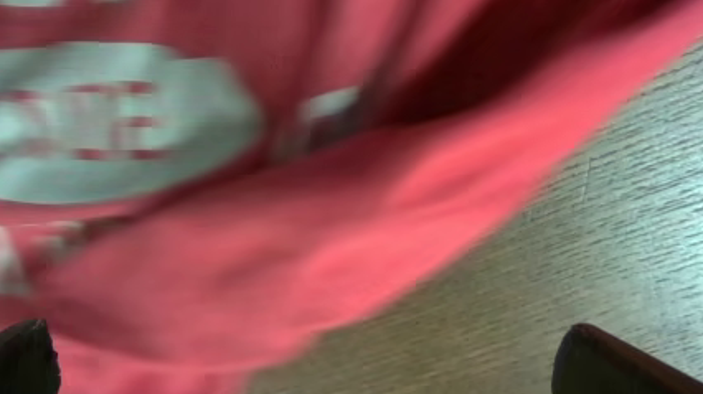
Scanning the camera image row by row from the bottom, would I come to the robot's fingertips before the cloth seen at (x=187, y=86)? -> yes
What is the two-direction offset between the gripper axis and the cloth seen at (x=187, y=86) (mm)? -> 40 mm to the left; 17 mm up
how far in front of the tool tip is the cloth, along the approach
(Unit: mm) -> around 101 mm
